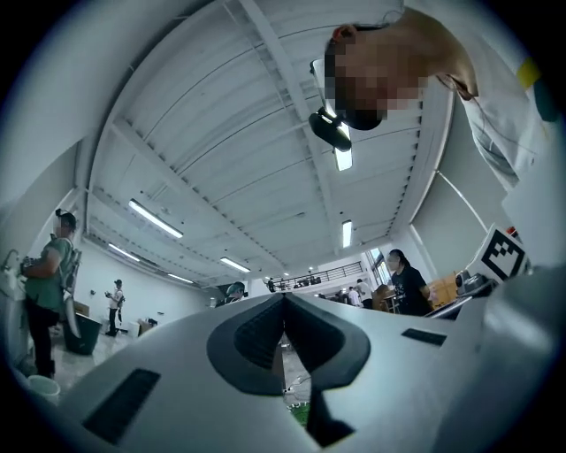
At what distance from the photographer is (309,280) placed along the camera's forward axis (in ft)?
17.115

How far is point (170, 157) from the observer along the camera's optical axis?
143.1 centimetres

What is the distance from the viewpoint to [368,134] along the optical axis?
1462mm

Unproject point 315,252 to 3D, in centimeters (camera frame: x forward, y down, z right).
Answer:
(428.6, 80.3, 106.7)

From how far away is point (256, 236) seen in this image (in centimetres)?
321.3

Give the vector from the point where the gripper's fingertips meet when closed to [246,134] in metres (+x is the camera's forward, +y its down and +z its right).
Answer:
(1.299, -1.193, -0.452)

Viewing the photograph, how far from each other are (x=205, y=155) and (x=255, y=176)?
0.758 m

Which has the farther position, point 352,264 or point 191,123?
point 352,264

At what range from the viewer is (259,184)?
79.76 inches

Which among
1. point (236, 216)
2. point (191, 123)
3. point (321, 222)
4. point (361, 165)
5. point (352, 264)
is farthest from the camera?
point (352, 264)

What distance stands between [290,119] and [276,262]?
391.1cm

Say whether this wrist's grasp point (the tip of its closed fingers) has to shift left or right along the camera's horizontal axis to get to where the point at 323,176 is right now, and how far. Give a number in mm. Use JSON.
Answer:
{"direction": "right", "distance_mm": 578}

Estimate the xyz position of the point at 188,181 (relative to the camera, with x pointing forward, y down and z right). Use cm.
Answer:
(179.4, -73.2, -147.7)

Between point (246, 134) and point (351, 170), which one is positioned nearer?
point (246, 134)

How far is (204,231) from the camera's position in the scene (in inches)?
111.82

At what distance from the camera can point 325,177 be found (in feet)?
6.030

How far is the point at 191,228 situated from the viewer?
2698mm

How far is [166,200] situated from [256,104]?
2.188 m

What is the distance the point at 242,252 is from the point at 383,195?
389.2 cm

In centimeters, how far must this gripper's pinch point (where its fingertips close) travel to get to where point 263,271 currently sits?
503.9

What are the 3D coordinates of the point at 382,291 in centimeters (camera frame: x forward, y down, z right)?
(388.9, 227.6, 357.6)

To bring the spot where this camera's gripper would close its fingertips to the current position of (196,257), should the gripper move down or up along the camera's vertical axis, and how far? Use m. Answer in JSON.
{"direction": "down", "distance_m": 0.869}

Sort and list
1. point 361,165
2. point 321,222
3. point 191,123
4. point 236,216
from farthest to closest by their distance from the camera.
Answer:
point 321,222 → point 236,216 → point 361,165 → point 191,123

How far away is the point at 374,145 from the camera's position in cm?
158.7

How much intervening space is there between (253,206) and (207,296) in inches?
201.75

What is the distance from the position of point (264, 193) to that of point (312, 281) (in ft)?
14.147
